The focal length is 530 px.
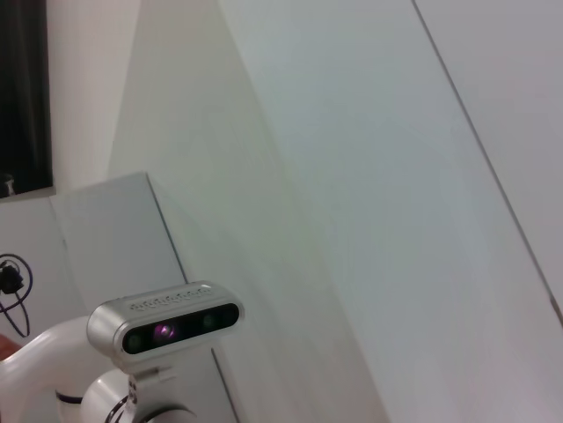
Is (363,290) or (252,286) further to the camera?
(252,286)

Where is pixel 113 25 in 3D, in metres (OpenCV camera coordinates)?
(-0.526, -0.569, 1.630)

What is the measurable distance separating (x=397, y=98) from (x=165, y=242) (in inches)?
52.65

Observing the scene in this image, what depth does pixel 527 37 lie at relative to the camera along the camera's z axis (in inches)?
18.78

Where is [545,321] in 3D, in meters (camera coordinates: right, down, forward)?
(0.249, 0.104, 0.519)

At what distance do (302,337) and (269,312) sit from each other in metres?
0.149

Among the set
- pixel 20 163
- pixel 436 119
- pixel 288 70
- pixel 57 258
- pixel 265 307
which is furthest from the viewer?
pixel 20 163

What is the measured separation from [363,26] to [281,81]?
20.5 cm

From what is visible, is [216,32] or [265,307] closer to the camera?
[216,32]

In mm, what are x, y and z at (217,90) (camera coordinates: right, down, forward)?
(-159, -279, 1215)

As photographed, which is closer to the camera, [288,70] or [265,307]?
[288,70]

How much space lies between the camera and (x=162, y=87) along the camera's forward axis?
4.845 ft

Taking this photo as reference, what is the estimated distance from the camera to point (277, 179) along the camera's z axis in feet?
3.689

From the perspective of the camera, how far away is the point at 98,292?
67.67 inches

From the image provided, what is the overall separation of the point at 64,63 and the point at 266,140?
1584 mm

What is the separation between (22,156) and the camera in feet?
10.083

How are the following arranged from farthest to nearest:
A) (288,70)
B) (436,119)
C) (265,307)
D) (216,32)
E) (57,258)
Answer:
(57,258) → (265,307) → (216,32) → (288,70) → (436,119)

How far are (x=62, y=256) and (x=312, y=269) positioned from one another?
3.023 feet

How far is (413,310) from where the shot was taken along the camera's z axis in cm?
68.9

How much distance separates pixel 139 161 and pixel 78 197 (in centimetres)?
24.0

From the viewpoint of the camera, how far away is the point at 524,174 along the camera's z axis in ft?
1.658

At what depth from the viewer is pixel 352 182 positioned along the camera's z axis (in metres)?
0.727

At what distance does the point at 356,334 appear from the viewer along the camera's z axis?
2.701 feet
